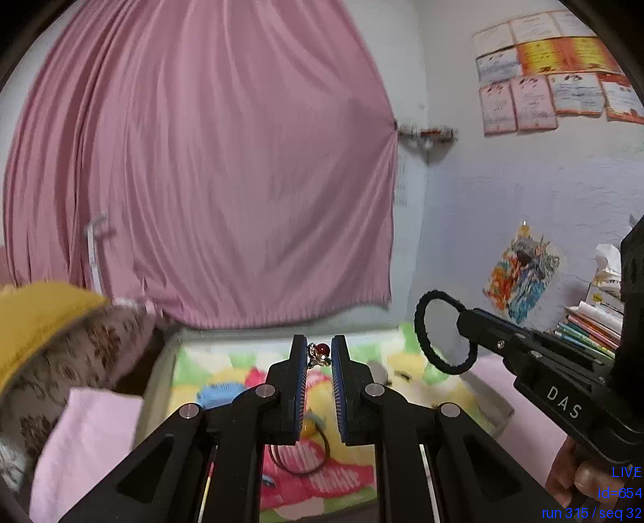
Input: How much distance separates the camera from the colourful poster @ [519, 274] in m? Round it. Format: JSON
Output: {"value_m": 0.72}
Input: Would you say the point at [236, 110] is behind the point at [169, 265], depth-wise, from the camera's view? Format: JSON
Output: {"value": false}
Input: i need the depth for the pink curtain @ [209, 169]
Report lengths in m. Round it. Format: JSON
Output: {"value_m": 0.92}
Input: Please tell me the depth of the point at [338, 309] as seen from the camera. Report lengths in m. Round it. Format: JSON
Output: {"value_m": 1.29}
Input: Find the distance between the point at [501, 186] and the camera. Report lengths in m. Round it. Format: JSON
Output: {"value_m": 0.76}
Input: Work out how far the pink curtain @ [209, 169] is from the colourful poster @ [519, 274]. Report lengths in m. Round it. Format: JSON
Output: {"value_m": 1.33}
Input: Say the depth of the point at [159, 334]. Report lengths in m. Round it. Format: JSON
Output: {"value_m": 1.00}
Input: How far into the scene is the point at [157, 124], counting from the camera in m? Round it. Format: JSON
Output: {"value_m": 0.77}
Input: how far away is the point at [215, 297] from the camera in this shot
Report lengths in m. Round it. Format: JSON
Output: {"value_m": 1.10}
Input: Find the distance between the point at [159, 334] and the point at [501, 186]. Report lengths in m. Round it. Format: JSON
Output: {"value_m": 1.68}
